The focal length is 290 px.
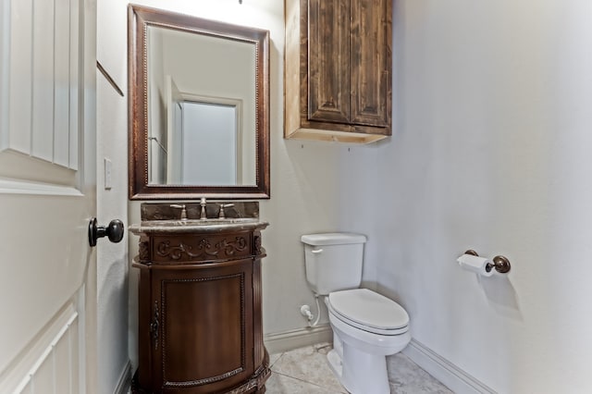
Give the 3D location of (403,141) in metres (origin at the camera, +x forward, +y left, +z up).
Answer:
(1.91, -0.71, 0.37)

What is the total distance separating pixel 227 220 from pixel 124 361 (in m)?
0.89

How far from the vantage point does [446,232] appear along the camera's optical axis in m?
1.60

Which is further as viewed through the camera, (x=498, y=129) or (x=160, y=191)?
(x=160, y=191)

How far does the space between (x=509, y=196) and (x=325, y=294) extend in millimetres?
1176

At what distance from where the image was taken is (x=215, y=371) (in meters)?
1.31

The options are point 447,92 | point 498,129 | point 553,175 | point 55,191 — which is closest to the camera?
point 55,191

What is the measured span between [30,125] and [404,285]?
1965 mm

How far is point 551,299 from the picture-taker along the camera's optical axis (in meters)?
1.13

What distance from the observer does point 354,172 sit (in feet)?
6.99

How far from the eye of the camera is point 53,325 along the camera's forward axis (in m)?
0.47

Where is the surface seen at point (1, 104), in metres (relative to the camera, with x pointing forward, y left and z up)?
(0.34, 0.35, 0.11)

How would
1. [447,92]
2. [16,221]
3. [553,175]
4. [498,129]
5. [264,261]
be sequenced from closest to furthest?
[16,221] → [553,175] → [498,129] → [447,92] → [264,261]

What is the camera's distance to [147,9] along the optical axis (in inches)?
65.3

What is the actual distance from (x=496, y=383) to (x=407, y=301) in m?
0.60

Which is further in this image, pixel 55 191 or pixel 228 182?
pixel 228 182

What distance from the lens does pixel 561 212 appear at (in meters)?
1.11

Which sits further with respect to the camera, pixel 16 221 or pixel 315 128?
pixel 315 128

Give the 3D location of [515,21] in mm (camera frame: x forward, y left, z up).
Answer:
(1267, -963, 769)

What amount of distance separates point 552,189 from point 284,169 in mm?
1379

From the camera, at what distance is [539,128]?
1.18 m

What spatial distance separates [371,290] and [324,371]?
58 cm

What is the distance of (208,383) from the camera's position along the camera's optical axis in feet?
4.25
